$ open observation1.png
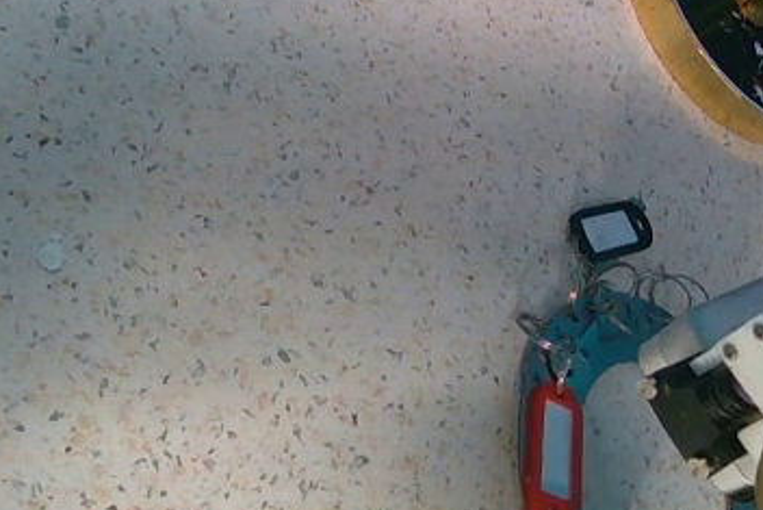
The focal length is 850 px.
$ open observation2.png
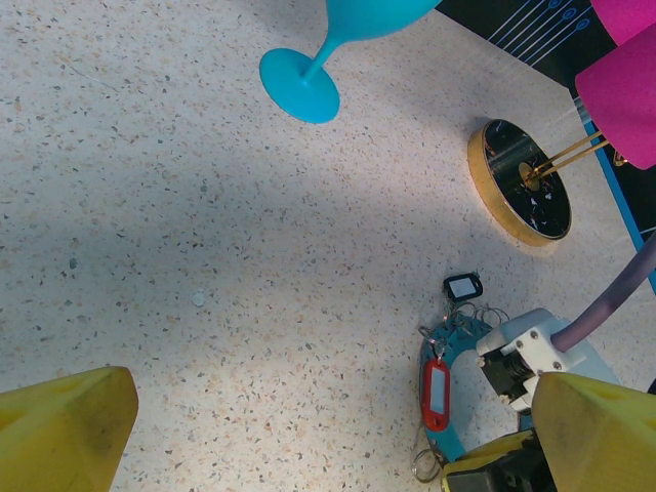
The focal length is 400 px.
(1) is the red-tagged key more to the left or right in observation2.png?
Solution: Right
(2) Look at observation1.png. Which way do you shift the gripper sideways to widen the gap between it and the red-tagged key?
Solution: Left
